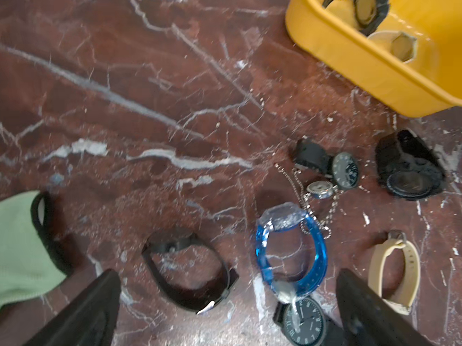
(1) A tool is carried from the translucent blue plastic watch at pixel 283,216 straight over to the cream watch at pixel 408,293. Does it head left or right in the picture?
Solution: right
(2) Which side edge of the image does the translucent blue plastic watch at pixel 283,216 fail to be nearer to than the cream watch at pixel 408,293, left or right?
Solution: right
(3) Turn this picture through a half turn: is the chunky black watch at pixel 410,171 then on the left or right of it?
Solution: left
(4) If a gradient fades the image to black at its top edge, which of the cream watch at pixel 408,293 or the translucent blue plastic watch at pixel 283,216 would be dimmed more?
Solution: the translucent blue plastic watch
